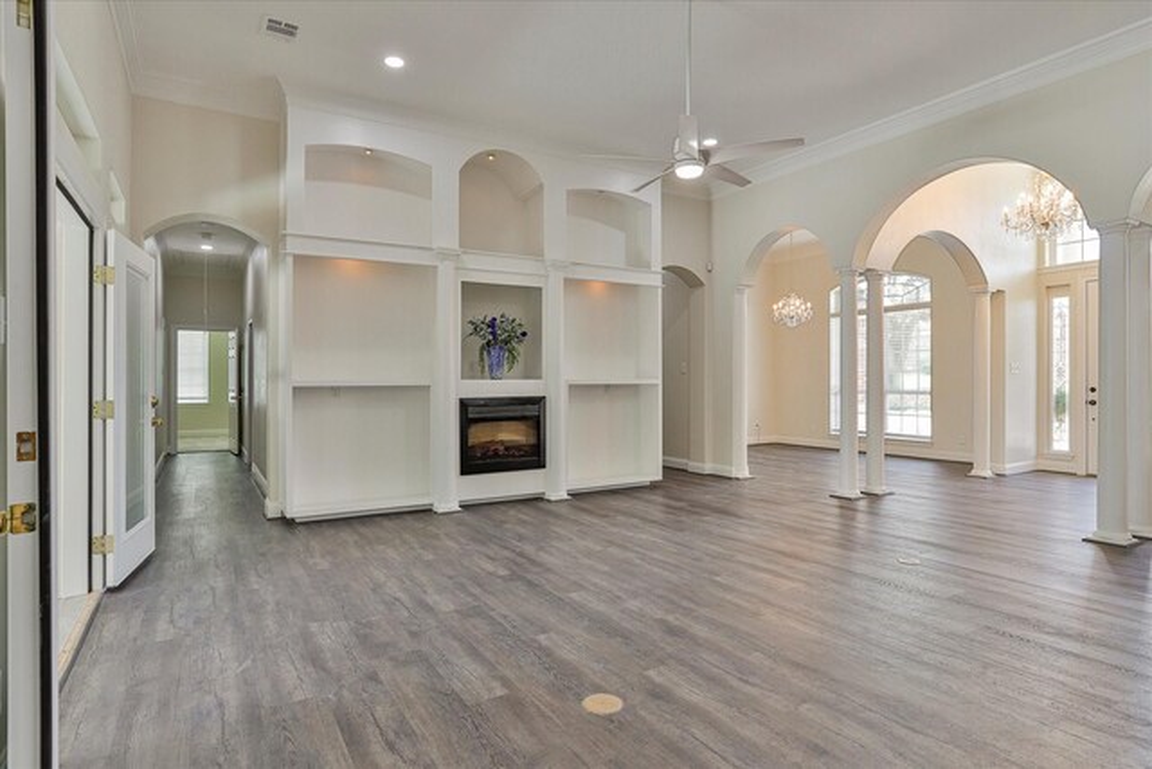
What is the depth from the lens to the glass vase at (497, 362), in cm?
666.0
